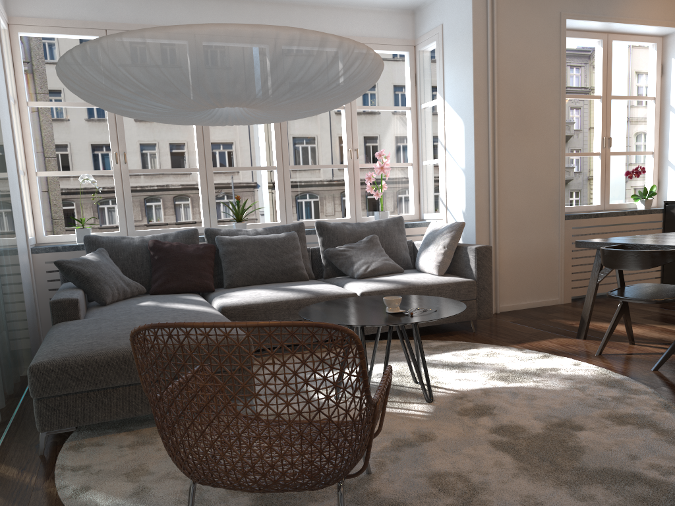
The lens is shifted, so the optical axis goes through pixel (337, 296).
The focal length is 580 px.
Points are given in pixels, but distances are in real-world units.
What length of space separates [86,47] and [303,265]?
2581mm

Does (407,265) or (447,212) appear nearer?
(407,265)

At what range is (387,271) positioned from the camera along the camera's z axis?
4.58 meters

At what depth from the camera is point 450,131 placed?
517cm

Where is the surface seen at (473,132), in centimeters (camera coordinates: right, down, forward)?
(113, -137, 485)

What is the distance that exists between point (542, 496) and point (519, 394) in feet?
3.41

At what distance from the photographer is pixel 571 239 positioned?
17.5 feet

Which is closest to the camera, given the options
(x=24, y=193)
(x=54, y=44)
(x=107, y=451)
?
(x=107, y=451)

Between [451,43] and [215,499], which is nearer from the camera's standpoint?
[215,499]

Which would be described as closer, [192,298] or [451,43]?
[192,298]

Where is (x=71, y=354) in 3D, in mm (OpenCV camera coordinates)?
(-1162, 251, 2547)

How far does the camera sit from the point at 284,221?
17.5 feet

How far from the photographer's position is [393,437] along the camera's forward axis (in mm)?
2469

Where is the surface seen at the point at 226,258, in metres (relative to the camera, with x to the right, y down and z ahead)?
(-0.83, -0.29, 4.37)

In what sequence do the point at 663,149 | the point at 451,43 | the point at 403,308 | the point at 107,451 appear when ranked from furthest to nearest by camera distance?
the point at 663,149 > the point at 451,43 > the point at 403,308 > the point at 107,451

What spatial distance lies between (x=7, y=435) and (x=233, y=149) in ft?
186

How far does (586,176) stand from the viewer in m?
55.3

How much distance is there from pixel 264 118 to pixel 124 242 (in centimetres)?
188

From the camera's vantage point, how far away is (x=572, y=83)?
5450 cm

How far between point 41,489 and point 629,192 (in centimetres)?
5081

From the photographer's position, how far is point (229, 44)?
6.78 feet

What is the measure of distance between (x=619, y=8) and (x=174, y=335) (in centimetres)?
543

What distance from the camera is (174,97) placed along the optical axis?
236 cm
